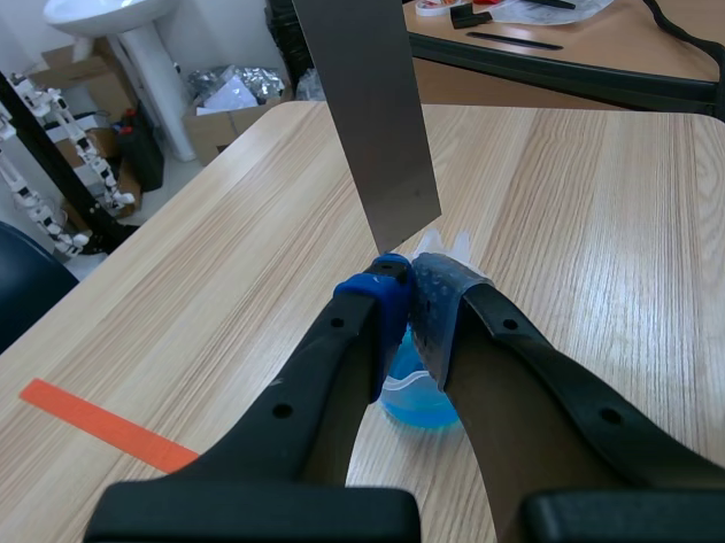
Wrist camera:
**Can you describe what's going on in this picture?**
A black gripper with blue-wrapped fingertips reaches over a light wood-grain table, where a clear and blue object sits beneath the tips and a flat grey panel hangs just beyond them. A strip of orange-red tape lies on the left of the table. Behind it are a white pedestal sink, cardboard boxes, a white jointed structure and another table with a few items on it.

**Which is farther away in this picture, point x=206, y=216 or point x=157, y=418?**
point x=206, y=216

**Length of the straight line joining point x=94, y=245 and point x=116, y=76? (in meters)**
0.86

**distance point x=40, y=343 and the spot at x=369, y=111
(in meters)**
0.43

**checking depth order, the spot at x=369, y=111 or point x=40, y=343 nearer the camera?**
spot at x=369, y=111

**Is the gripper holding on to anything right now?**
Its fingertips are closed around or right over a clear and blue object on the table, though they hide much of it.

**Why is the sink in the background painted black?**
It isn't black; the sink is white.

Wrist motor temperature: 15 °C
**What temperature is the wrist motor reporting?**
The wrist motor is reporting 15 °C.

